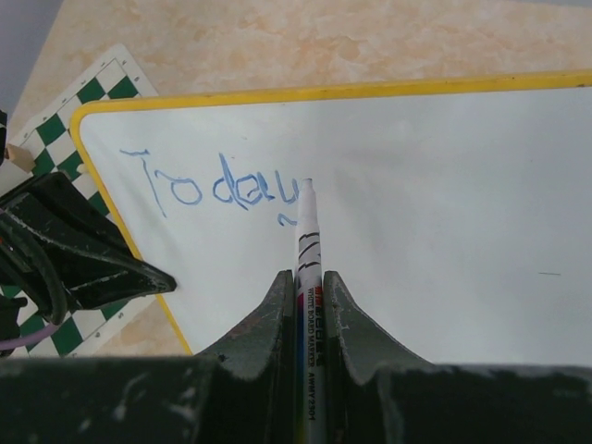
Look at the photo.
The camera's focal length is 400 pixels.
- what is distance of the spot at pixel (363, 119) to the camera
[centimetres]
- The depth is 18.9 centimetres.
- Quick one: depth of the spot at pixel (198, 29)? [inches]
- The spot at pixel (198, 29) sits about 20.6 inches away.
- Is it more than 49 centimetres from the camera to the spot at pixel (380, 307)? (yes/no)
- no
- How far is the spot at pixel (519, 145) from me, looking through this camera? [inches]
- 6.8 inches.
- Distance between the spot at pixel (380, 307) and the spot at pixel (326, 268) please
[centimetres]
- They're about 4.4 centimetres apart.
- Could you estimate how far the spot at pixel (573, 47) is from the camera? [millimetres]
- 364 millimetres from the camera.
